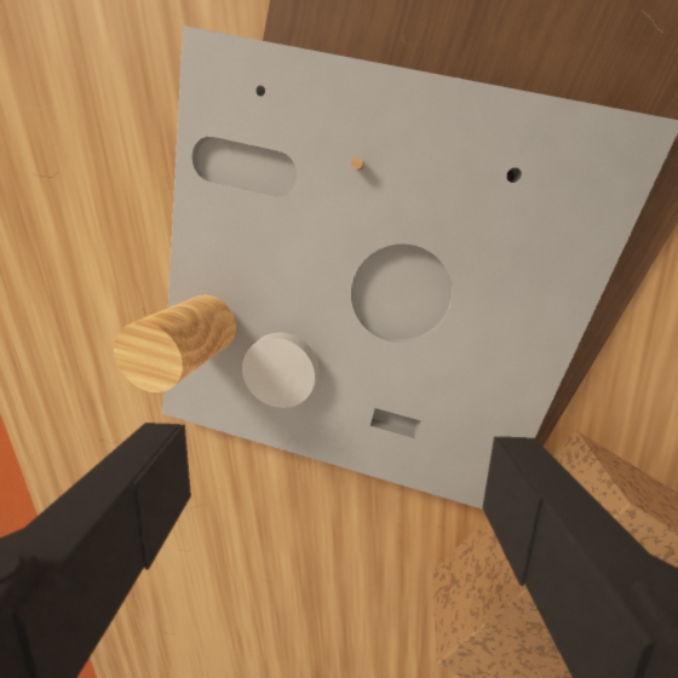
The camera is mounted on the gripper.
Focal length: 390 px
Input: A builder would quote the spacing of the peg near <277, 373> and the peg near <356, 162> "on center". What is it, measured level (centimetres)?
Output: 11.5
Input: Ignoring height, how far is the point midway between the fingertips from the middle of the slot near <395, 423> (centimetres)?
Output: 5.7
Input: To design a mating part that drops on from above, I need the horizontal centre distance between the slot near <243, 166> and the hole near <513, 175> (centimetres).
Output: 12.8
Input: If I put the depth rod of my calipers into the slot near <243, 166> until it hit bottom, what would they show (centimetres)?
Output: 0.5
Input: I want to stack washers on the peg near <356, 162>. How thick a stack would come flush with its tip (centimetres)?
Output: 0.7
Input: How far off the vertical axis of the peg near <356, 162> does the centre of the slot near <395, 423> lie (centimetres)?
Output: 13.9
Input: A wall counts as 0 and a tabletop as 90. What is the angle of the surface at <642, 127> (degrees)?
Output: 90
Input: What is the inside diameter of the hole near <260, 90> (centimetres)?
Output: 0.5
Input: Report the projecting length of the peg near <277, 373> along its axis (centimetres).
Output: 1.0
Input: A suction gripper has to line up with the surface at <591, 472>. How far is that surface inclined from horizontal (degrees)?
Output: 90
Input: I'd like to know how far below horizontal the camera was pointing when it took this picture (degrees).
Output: 69
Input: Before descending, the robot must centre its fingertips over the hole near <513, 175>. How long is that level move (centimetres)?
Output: 9.6
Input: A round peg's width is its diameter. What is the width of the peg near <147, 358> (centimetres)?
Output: 3.3
